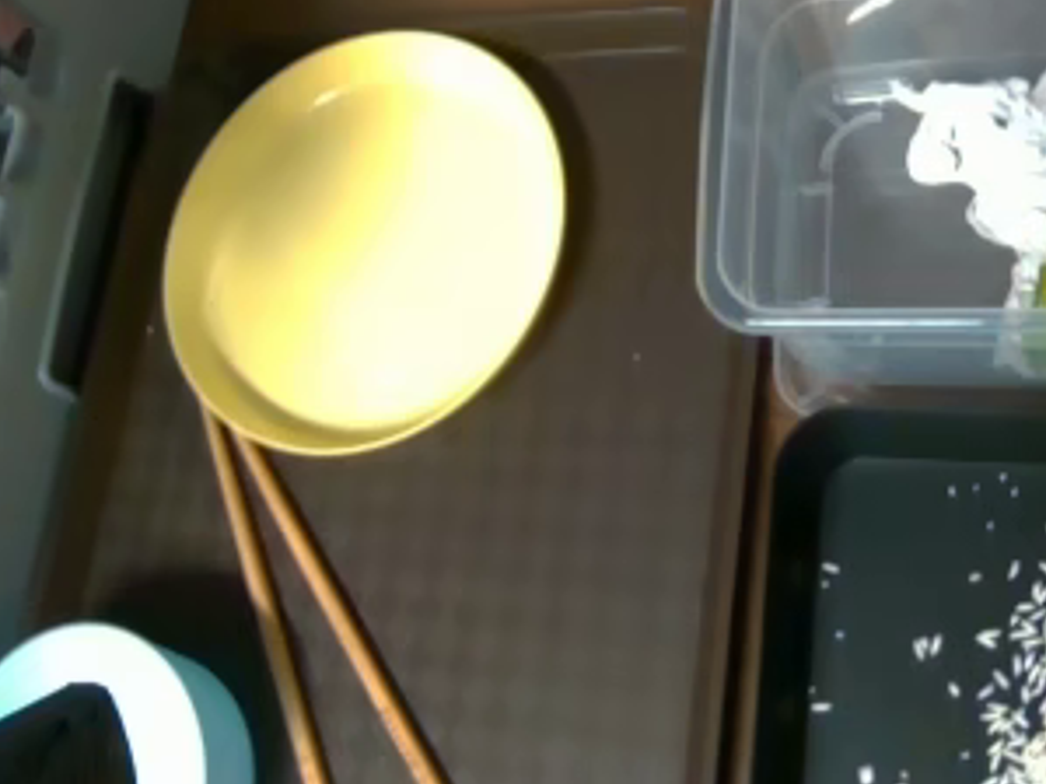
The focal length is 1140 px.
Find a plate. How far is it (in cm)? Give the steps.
Position in the image: (362, 250)
Opposite edges: (206, 402), (523, 85)
Apparent size = √((523 − 206)² + (402 − 85)²) = 448 px
True size ≈ 18.6 cm
Distance = focal length × true size ÷ apparent size = 1140 × 18.6 ÷ 448 = 47.3 cm
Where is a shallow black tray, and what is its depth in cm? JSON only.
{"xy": [869, 516], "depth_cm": 39.6}
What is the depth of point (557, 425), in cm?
43.8
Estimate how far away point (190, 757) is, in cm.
39.2
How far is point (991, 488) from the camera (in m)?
0.387
